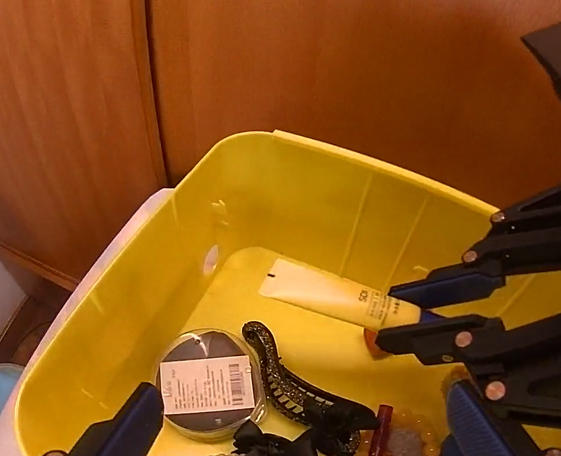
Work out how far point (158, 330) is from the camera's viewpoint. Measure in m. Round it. 0.22 metres.
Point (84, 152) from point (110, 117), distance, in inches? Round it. 3 inches.
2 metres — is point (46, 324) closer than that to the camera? Yes.
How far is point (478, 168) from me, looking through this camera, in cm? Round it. 27 centimetres.
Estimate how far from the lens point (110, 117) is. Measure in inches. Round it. 14 inches.
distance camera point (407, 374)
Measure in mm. 237 millimetres.
